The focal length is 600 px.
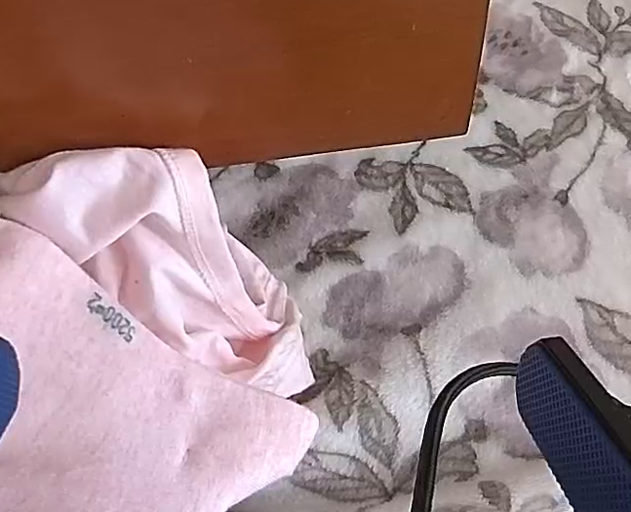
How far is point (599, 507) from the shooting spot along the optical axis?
79mm

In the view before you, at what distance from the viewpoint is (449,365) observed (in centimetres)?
26.5

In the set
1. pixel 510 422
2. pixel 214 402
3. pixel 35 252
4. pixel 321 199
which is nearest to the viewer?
pixel 35 252

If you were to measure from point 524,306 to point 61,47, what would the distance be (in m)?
0.23

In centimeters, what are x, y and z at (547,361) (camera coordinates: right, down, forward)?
(4.2, 2.0, 10.2)

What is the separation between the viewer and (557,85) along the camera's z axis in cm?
32.4

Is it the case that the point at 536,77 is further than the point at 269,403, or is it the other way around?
the point at 536,77

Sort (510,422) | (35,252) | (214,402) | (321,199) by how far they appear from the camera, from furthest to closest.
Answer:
1. (321,199)
2. (510,422)
3. (214,402)
4. (35,252)

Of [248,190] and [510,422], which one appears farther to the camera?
[248,190]

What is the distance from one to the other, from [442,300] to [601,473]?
20.2cm

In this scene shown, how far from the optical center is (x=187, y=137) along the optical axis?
0.17 meters

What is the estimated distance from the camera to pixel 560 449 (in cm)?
9.6

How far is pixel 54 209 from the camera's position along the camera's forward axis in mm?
156

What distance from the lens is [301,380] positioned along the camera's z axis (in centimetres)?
26.0

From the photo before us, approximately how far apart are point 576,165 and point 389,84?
0.19 m

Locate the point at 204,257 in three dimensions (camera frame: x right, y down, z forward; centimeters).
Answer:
(-3.4, 0.1, 18.3)

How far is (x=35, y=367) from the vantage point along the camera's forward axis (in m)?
0.15

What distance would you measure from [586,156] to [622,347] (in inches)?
4.23

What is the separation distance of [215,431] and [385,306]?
0.13 m

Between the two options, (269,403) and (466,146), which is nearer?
(269,403)

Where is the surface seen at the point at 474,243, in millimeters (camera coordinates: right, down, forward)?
(79, -5, 292)

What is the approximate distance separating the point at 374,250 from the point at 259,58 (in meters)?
0.17

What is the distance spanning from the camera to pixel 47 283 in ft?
0.51
